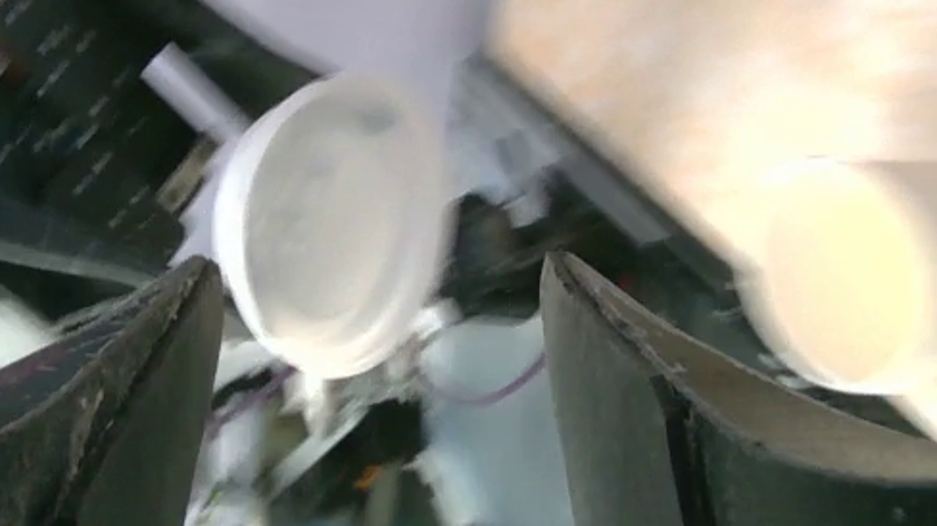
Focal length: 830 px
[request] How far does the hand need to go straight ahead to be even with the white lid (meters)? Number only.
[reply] 0.075
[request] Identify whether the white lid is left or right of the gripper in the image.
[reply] left
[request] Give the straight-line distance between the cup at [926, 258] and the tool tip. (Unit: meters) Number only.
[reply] 0.225
